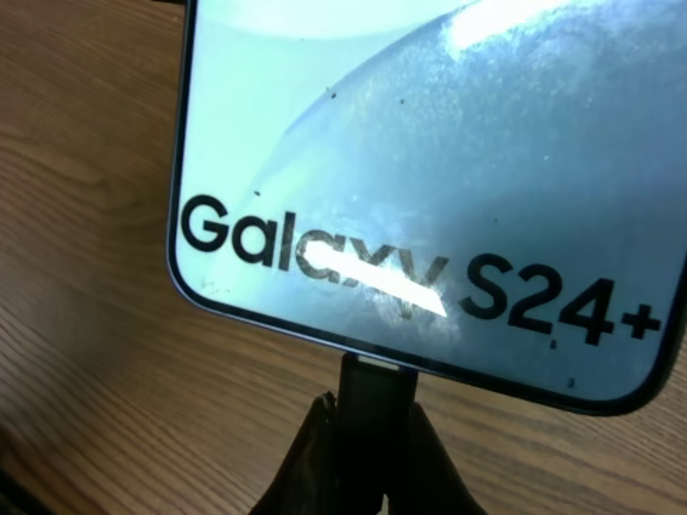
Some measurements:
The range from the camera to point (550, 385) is 61 millimetres.
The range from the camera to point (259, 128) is 66 millimetres.
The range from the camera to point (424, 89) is 60 millimetres.
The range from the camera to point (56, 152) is 387 millimetres.
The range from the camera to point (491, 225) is 60 millimetres.
